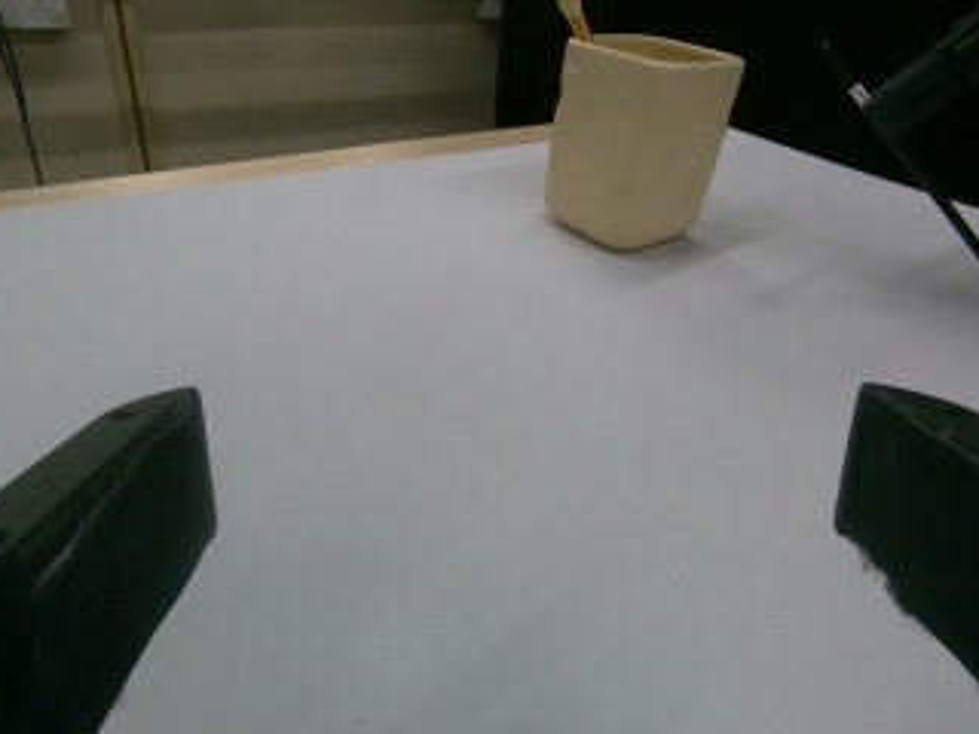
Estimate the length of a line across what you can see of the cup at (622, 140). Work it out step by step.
Real size ≈ 9.6 cm
Edge pixels: (555, 125), (713, 161)
Apparent size = sqrt((713 - 555)^2 + (161 - 125)^2) = 162 px
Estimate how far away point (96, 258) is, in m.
0.347
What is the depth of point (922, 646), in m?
0.195
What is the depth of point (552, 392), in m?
0.285
